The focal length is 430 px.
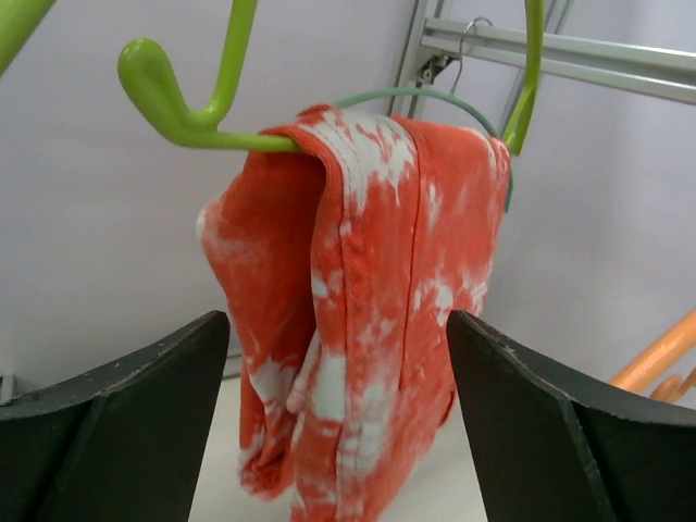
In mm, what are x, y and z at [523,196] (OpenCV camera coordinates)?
(303, -118, 733)

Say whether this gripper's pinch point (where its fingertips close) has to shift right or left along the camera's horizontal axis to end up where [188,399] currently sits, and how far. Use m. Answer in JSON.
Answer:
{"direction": "left", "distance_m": 0.039}

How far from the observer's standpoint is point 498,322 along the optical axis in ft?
2.648

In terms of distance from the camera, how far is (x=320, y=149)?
131 mm

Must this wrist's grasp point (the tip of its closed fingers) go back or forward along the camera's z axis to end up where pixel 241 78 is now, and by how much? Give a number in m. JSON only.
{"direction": "forward", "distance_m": 0.325}

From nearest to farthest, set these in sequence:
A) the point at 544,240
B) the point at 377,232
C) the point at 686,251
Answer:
the point at 377,232
the point at 686,251
the point at 544,240

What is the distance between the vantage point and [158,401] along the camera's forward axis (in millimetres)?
95

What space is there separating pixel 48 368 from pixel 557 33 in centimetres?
87.1

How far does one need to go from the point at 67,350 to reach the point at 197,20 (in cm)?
42.6

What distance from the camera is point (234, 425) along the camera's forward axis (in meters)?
0.537

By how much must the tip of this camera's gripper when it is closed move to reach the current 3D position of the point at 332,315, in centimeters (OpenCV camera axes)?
(-0.2, -0.2, 0.3)

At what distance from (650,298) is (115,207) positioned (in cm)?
70.3

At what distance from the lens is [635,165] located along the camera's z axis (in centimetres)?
58.5

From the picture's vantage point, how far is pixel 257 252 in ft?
0.512

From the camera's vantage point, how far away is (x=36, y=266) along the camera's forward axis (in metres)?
0.469

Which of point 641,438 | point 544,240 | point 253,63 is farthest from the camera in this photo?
point 544,240

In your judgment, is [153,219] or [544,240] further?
[544,240]

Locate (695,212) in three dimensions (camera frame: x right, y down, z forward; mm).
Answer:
(442, -66, 536)

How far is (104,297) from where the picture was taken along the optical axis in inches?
20.75

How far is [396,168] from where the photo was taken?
15.2cm

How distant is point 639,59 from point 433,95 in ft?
0.603

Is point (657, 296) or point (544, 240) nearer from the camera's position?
point (657, 296)

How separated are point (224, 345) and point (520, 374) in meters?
0.097

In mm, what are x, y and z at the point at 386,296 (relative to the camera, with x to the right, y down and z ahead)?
(15, 12, 165)

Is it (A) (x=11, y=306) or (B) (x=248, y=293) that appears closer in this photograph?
(B) (x=248, y=293)

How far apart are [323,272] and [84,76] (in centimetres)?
39.6

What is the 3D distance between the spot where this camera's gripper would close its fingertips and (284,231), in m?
0.038
